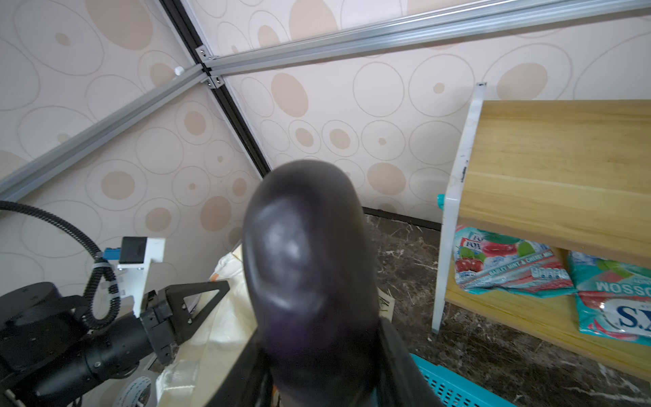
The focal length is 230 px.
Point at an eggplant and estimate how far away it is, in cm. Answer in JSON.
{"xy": [306, 243], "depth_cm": 6.9}
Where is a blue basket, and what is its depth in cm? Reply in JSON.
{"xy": [457, 392], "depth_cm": 31.1}
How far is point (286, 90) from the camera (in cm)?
55.3
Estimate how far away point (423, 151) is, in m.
0.498
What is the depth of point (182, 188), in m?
0.606
